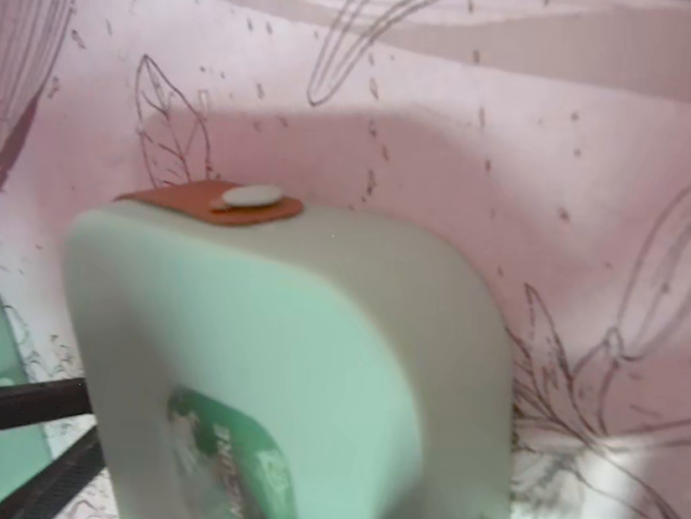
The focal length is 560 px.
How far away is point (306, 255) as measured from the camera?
0.326 feet

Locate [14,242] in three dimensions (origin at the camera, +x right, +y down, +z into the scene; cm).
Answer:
(-11.8, -0.5, 24.7)

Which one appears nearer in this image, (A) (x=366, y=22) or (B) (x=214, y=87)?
(A) (x=366, y=22)

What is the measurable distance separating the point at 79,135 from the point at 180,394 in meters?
0.093

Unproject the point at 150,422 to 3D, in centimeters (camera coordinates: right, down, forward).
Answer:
(-4.3, 3.6, 14.5)

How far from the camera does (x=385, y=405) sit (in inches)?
3.51

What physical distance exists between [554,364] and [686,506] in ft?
0.102

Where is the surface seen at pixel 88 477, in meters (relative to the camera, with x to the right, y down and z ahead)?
(-0.077, 0.064, 0.201)

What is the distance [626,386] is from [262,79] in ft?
0.308

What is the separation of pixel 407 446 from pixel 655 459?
0.139 feet

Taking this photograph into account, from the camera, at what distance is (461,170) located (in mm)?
99

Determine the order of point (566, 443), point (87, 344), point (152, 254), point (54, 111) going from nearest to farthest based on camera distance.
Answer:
point (566, 443)
point (152, 254)
point (87, 344)
point (54, 111)

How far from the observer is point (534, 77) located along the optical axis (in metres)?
0.085

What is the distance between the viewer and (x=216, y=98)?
14.1 cm

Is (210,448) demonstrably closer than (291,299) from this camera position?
No

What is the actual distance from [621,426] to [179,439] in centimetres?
9.6

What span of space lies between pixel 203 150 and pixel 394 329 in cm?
8.2

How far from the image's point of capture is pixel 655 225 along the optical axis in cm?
7.7

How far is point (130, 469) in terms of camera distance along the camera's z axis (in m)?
0.161

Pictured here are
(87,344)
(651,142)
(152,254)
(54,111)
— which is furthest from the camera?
(54,111)

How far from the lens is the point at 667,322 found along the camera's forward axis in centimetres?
7.9

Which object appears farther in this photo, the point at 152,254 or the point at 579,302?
the point at 152,254

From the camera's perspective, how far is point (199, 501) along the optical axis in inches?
5.52
